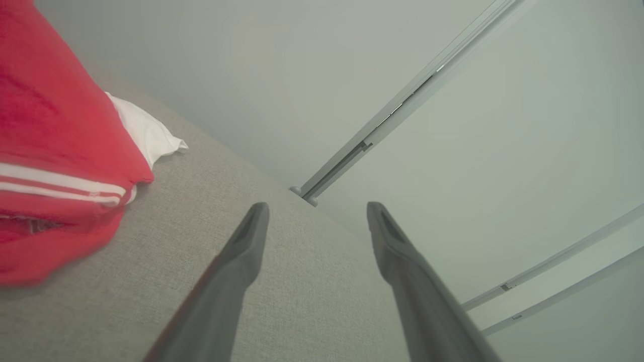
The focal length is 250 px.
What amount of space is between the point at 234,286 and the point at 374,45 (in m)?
0.644

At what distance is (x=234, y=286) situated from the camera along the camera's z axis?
73 mm

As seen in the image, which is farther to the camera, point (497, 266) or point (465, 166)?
point (497, 266)

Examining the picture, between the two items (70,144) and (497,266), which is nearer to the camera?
(70,144)

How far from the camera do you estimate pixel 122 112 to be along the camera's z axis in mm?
245

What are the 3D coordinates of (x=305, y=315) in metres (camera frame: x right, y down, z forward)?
(-0.016, 0.153, 0.263)

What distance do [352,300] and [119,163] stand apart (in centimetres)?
31.4

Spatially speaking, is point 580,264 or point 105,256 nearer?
point 105,256

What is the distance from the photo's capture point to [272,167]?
0.749m

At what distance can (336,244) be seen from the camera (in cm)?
42.9

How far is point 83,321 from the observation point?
0.141 metres

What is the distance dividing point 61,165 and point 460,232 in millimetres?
1048

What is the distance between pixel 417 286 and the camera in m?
0.065

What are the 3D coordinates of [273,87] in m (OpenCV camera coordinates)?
(-0.118, -0.219, 0.633)

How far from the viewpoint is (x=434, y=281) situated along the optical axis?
66 millimetres

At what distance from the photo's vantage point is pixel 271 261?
0.283m

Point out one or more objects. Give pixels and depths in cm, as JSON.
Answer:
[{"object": "garment", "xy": [45, 150], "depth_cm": 14.3}]

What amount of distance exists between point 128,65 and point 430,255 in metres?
1.138
